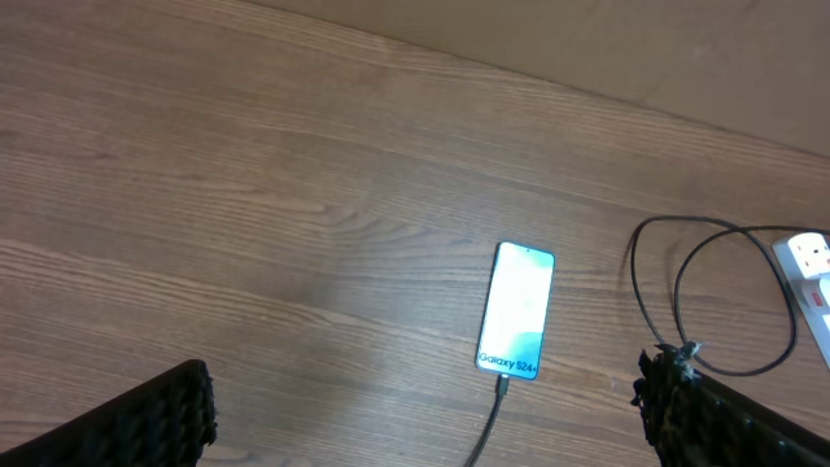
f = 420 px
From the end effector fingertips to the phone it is 17.1 inches.
